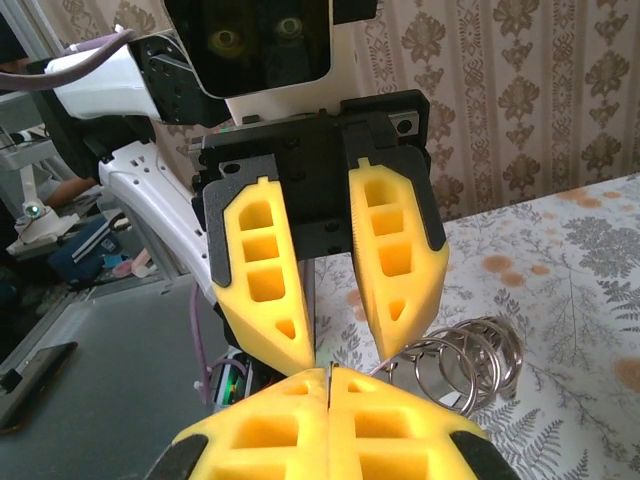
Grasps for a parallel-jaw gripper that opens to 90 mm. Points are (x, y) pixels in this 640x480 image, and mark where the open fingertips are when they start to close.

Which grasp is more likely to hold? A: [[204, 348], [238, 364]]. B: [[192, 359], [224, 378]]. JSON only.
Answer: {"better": "B", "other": "misses"}

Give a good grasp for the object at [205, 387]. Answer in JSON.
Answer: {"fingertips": [[196, 376], [212, 362]]}

